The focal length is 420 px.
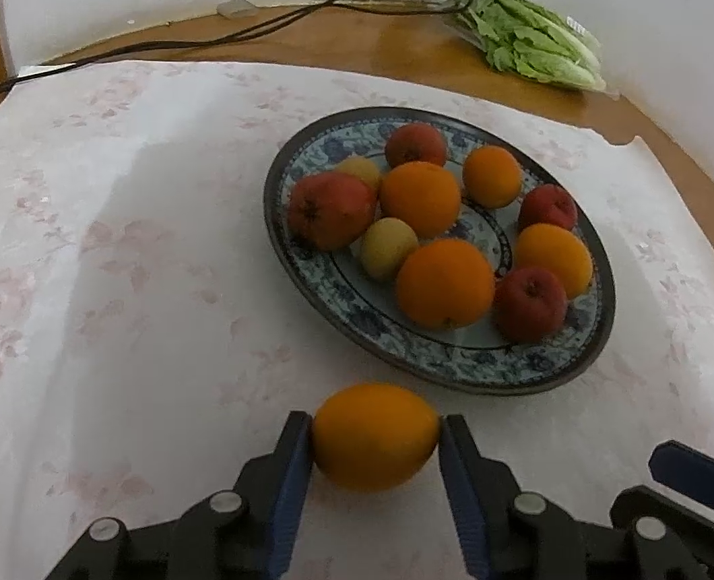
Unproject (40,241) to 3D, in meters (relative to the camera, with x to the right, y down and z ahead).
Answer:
(-0.146, -0.025, 0.148)

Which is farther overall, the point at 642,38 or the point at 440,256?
the point at 642,38

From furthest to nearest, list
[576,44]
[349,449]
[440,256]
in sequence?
[576,44] → [440,256] → [349,449]

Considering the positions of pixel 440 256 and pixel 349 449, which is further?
pixel 440 256

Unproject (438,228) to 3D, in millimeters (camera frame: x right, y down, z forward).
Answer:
(34, -26, 171)

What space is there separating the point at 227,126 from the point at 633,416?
267mm

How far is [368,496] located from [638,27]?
2.344 feet

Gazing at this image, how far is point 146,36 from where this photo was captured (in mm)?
295

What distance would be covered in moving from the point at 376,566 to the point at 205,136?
219 mm

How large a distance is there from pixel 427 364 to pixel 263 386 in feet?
0.187

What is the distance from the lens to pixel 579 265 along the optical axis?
16.3cm

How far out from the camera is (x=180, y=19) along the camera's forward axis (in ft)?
1.062

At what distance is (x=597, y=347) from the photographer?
0.155m

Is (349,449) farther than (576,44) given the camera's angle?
No

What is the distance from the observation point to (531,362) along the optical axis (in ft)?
0.502

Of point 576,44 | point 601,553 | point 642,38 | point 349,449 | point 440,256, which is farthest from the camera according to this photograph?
point 642,38

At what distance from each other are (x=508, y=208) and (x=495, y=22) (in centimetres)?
31.9

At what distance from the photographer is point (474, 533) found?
0.074 m

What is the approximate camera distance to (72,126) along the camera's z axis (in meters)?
0.197

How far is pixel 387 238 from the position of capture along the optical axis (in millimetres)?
155

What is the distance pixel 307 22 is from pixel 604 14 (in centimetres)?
48.8

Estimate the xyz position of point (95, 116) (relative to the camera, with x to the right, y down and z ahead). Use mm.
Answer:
(-165, -112, 206)

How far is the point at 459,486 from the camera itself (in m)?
0.091
